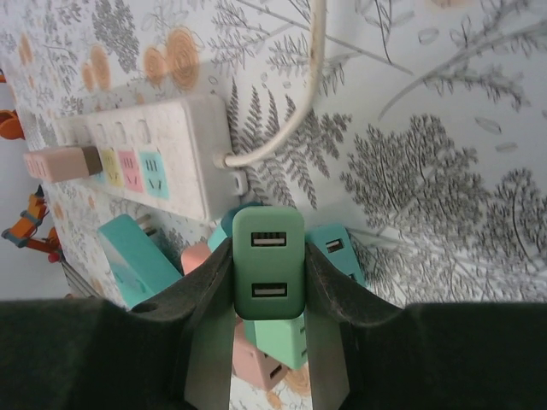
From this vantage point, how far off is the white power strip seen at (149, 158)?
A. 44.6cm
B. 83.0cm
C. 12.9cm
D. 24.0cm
D. 24.0cm
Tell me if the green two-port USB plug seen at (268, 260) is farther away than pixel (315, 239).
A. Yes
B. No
B. No
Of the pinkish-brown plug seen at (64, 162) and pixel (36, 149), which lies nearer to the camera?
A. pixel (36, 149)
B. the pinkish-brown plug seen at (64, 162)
B. the pinkish-brown plug seen at (64, 162)
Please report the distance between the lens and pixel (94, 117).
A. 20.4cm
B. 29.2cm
B. 29.2cm
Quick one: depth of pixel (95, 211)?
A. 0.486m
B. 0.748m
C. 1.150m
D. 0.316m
A. 0.486m
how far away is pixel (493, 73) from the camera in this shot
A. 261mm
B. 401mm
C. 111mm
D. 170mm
C. 111mm
